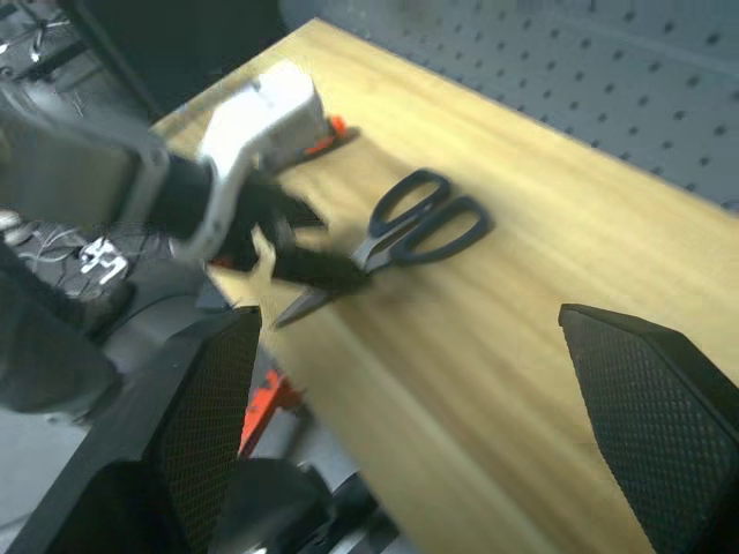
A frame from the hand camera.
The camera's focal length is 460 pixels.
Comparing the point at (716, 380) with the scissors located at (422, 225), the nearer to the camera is the point at (716, 380).
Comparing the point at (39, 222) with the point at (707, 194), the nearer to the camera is the point at (39, 222).
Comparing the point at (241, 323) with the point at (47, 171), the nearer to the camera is the point at (241, 323).
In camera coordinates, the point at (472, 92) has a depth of 41.2 cm.
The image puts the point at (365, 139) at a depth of 41.7 cm.
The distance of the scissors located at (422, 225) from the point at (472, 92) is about 15.6 cm.
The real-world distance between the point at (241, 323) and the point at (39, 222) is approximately 16.0 cm.
